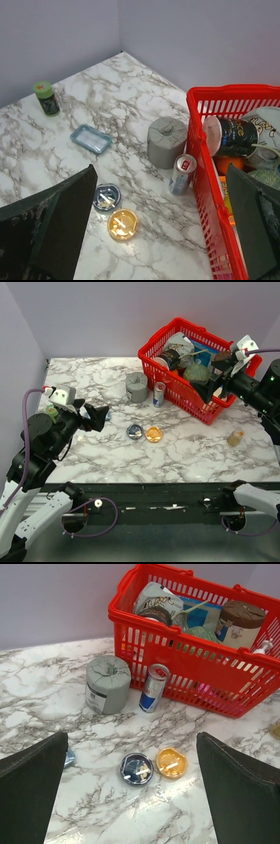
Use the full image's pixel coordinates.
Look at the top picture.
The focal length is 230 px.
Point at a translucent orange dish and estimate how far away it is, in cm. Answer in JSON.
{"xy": [123, 224], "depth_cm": 56.2}
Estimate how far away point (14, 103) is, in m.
0.761
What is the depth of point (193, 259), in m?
0.542
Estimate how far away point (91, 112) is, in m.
0.773
